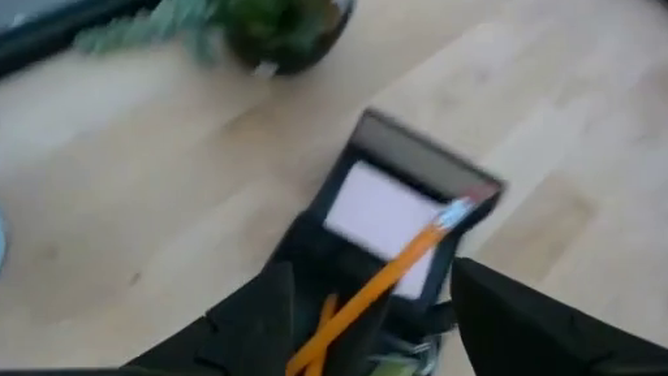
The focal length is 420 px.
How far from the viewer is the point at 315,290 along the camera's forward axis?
248 millimetres

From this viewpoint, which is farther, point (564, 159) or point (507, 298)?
point (564, 159)

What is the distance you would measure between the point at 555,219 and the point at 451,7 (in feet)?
0.72

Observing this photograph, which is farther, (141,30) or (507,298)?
(141,30)

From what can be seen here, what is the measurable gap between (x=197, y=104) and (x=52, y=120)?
94 millimetres

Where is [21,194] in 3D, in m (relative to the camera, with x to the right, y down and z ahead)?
(-0.193, 0.004, 0.257)

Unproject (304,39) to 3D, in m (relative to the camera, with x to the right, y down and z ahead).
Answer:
(-0.019, -0.095, 0.272)

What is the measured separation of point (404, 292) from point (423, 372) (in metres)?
0.05

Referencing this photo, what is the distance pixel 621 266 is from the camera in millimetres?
326

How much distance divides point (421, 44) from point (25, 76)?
307mm

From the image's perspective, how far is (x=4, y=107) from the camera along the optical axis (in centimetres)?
27.5

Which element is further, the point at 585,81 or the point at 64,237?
the point at 585,81

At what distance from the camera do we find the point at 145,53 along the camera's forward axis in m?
0.31

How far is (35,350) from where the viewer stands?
0.740ft

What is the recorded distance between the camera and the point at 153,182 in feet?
0.91

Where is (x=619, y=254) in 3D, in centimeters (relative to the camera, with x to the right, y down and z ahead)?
(22.4, 5.2, 33.0)

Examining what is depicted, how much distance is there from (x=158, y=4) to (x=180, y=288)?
21.5 centimetres

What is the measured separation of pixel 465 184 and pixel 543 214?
0.09 meters

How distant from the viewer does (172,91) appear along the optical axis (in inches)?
12.08

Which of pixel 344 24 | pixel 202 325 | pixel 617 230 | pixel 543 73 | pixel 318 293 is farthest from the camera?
pixel 543 73

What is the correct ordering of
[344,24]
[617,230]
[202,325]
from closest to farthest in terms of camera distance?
[202,325]
[344,24]
[617,230]

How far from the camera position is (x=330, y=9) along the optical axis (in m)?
0.27

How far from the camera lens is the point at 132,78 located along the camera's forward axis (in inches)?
11.96
